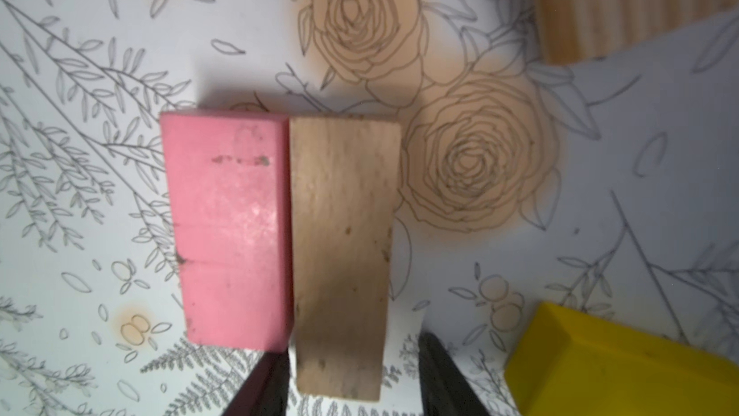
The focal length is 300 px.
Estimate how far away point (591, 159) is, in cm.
7.7
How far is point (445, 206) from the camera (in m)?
0.084
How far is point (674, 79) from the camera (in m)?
0.071
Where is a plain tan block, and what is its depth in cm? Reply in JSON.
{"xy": [344, 152], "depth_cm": 6.6}
